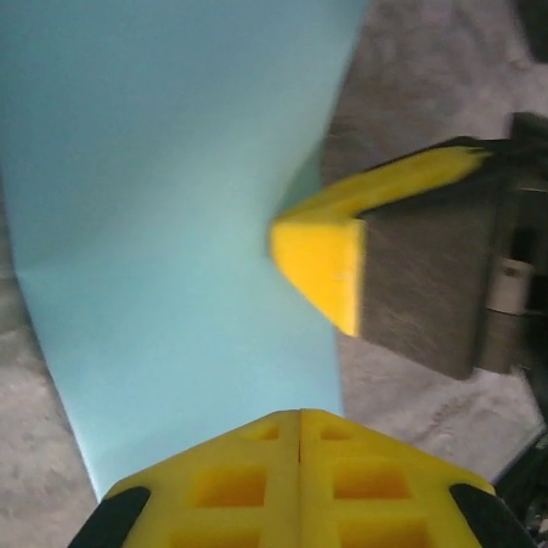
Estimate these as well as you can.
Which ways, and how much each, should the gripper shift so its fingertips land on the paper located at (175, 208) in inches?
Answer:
1.3 left; 1.1 up; 2.1 forward
